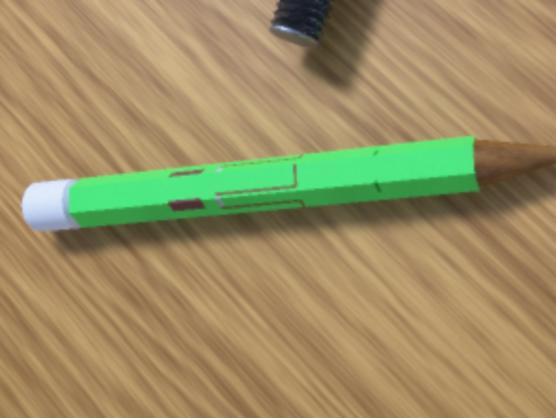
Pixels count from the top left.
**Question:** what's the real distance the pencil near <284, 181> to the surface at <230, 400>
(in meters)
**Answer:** 0.041 meters.

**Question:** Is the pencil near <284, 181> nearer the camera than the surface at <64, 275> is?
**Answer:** Yes.

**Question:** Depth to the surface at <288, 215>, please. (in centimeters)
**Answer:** 16.2 centimeters.

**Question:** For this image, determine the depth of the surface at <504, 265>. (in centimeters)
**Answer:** 14.6 centimeters.

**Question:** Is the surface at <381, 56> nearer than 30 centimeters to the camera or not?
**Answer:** Yes.

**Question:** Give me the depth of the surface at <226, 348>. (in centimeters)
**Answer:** 16.3 centimeters.

